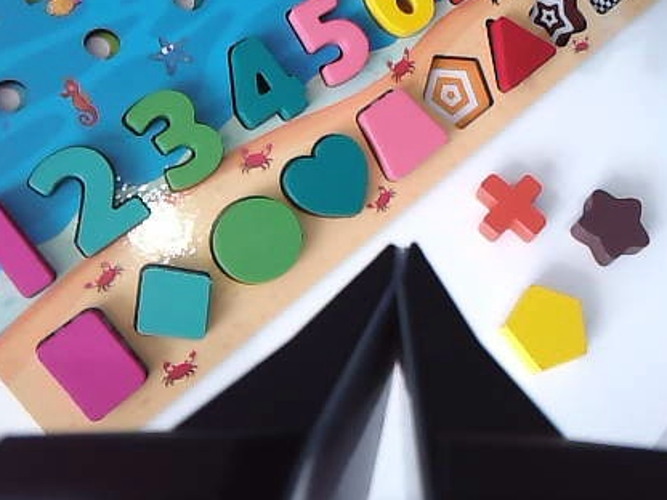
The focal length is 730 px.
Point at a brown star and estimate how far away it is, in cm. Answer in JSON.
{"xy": [608, 228], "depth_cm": 32.5}
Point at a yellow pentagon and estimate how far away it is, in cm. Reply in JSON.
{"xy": [544, 327], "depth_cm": 30.0}
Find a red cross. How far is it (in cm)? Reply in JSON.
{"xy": [512, 204], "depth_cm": 32.4}
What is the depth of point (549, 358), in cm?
29.5
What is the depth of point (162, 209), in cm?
28.0
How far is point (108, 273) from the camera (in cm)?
27.0
